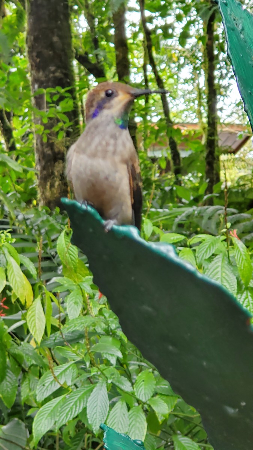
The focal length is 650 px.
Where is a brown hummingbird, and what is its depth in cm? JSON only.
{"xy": [108, 157], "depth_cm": 29.3}
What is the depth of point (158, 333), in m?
0.251
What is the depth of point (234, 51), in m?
0.258
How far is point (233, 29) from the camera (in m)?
0.258
